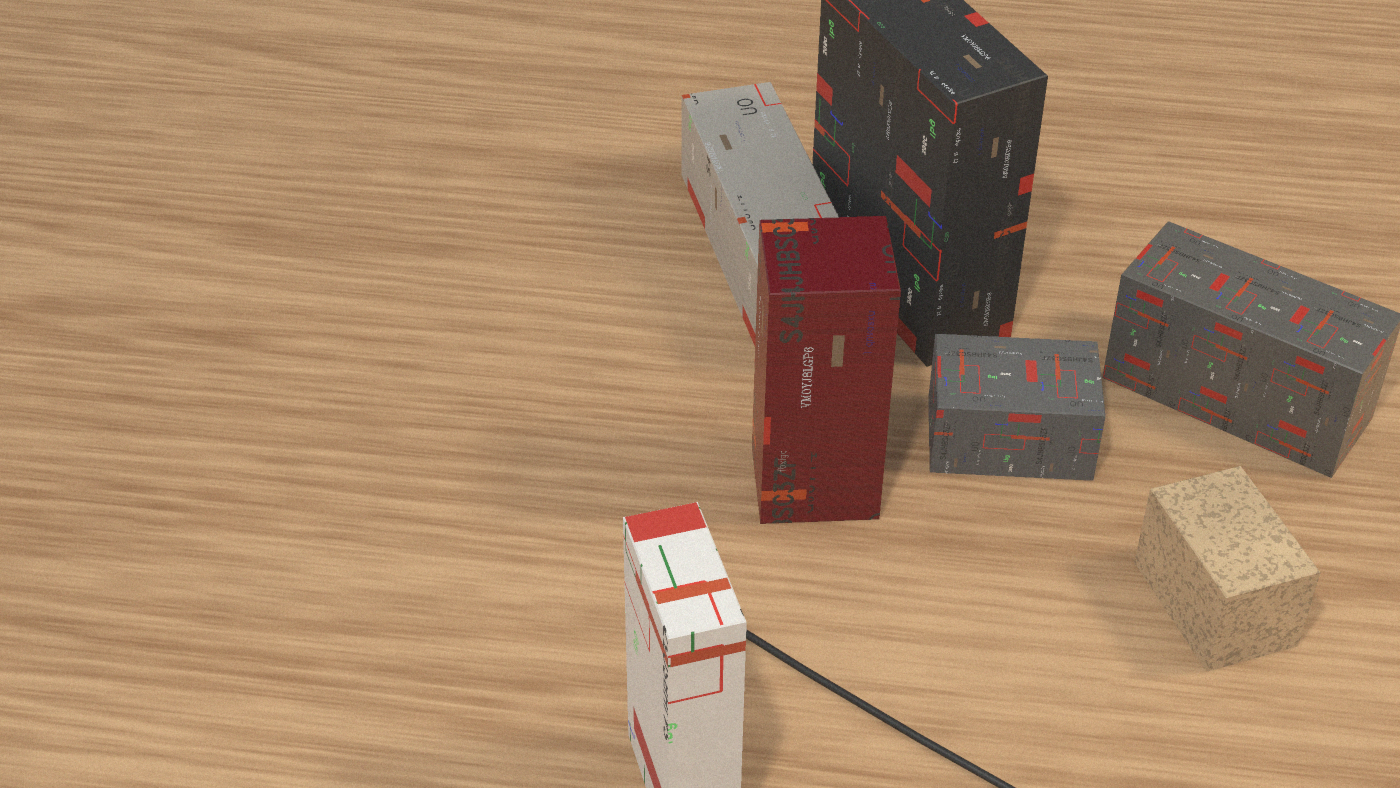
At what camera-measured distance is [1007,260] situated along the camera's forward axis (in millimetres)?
1351

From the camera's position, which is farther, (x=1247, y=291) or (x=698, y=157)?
(x=698, y=157)

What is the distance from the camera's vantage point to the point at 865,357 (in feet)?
3.899

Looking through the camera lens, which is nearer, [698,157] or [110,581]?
[110,581]

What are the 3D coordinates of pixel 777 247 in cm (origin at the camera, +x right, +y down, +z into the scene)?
(4.3, -8.2, 118.2)

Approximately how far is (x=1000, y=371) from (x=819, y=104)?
0.231 metres

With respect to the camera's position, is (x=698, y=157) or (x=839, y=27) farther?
(x=698, y=157)

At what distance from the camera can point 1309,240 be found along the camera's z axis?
1.480 metres

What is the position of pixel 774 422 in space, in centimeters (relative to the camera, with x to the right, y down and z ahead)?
(4.3, 1.6, 121.9)

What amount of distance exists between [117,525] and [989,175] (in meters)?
0.567

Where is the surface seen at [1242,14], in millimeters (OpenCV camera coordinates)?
(432, -302, 1690)

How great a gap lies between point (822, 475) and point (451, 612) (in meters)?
0.231

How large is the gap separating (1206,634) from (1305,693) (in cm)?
6.4

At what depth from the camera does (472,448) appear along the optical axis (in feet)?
4.340

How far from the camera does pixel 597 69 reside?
5.339 feet

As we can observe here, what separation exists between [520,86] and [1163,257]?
533 millimetres

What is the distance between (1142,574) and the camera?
1247 mm

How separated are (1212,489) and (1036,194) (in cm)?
36.7

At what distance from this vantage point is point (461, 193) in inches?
59.55

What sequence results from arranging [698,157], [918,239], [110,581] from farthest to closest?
[698,157]
[918,239]
[110,581]

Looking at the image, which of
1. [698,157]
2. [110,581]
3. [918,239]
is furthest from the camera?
[698,157]

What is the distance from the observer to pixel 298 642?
1206 millimetres

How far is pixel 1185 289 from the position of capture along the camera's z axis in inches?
51.30
